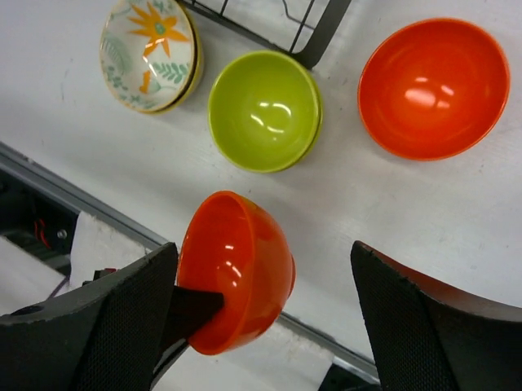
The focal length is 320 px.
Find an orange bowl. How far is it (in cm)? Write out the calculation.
Position in the image: (434, 85)
Edges: (433, 19), (433, 159)
Size in pixels = 159 - 19 = 140 px
Physical size ≈ 11.0 cm
Depth = focal length * physical size / size in pixels = 320 * 11.0 / 140 = 25.1 cm
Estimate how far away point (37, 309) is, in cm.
7.5
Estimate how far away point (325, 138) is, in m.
0.35
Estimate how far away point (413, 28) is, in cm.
25.6
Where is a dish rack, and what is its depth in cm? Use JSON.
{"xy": [320, 32], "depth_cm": 33.1}
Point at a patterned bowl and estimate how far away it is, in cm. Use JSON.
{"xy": [148, 45], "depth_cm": 37.5}
